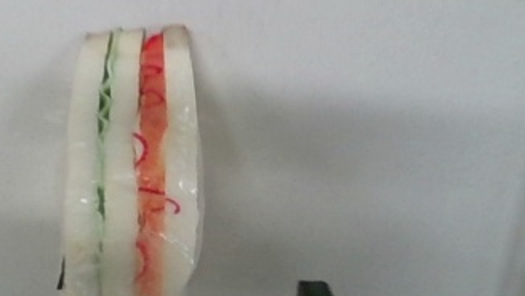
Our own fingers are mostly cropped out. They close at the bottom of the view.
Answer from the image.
Input: What distance is the tray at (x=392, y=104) from the robot's fingertips?
a. 288mm
b. 841mm
c. 169mm
d. 492mm
Output: c. 169mm
